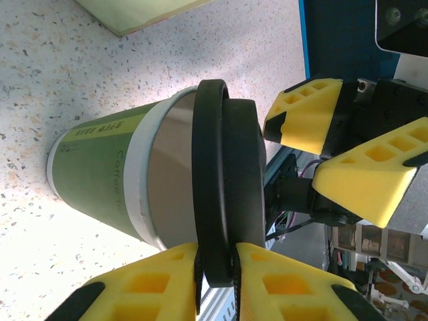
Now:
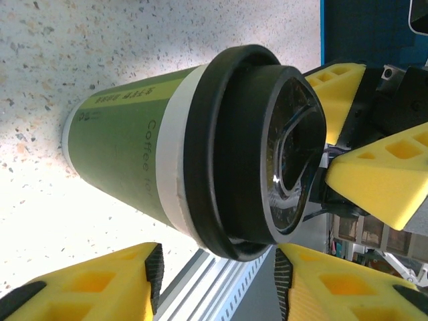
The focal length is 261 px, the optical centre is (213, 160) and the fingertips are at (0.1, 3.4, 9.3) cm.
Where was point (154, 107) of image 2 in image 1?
[121, 139]
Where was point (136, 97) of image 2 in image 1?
[108, 131]
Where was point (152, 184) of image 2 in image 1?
[122, 205]
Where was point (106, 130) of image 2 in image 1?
[83, 158]
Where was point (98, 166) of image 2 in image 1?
[77, 190]
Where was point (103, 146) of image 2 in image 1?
[80, 173]
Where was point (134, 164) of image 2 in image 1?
[107, 188]
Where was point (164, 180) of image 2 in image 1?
[130, 201]
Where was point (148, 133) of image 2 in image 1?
[117, 162]
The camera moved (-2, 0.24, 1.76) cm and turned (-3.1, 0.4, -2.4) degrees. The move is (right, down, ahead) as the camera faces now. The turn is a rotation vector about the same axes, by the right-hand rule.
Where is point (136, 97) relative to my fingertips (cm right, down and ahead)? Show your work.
In image 1: (108, 131)
Lens distortion: small
With the camera's turn undone = (108, 131) rotated by (3.1, -0.4, 2.4) degrees = (107, 112)
Parallax in x = 107 - 136 = -29 px
Pixels from centre = 107 - 213 = -106 px
Depth = (focal length × move right - pixels from centre × move ahead) / parallax = (261 × (-2) - (-106) × 1.76) / (-29) = (-522 - (-186.56)) / (-29) = -335.44 / (-29) = 11.6 cm
Right of the camera = (x - centre x) × depth / focal length = (136 - 213) × 11.6 / 261 = -3.4 cm
Down from the camera = (y - centre y) × depth / focal length = (97 - 160) × 11.6 / 261 = -2.8 cm
Offset = (right, down, depth) - fingertips = (-3.4, -2.8, 11.6) - (0.1, 3.4, 9.3) = (-3.5, -6.2, 2.3) cm
Between the fingers? no
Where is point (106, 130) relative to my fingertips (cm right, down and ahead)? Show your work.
In image 1: (83, 158)
Lens distortion: small
With the camera's turn undone = (83, 158) rotated by (3.1, -0.4, 2.4) degrees = (81, 138)
Parallax in x = 81 - 106 = -25 px
Pixels from centre = 81 - 213 = -132 px
Depth = (focal length × move right - pixels from centre × move ahead) / parallax = (261 × (-2) - (-132) × 1.76) / (-25) = (-522 - (-232.32)) / (-25) = -289.68 / (-25) = 11.6 cm
Right of the camera = (x - centre x) × depth / focal length = (106 - 213) × 11.6 / 261 = -4.8 cm
Down from the camera = (y - centre y) × depth / focal length = (130 - 160) × 11.6 / 261 = -1.3 cm
Offset = (right, down, depth) - fingertips = (-4.8, -1.3, 11.6) - (0.1, 3.4, 9.3) = (-4.9, -4.7, 2.3) cm
Between the fingers? no
